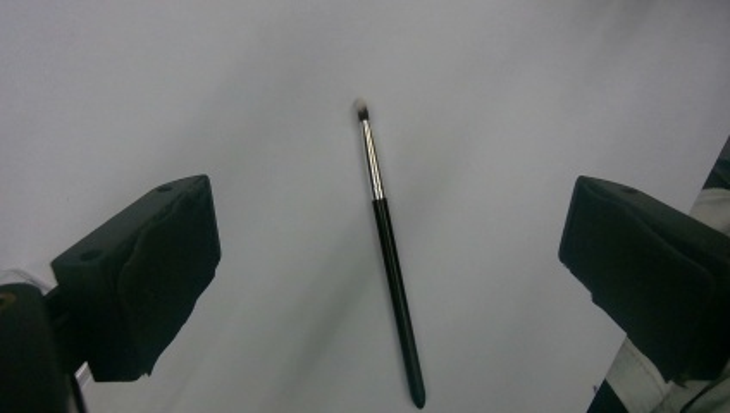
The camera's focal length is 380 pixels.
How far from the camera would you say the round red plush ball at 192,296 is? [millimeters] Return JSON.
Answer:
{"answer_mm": null}
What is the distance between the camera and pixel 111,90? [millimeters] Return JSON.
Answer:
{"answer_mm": 190}
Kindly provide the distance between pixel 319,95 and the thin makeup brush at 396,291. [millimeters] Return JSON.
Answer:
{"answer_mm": 110}
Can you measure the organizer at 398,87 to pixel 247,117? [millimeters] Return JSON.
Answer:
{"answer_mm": null}
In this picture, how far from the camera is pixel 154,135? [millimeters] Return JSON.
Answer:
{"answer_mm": 189}
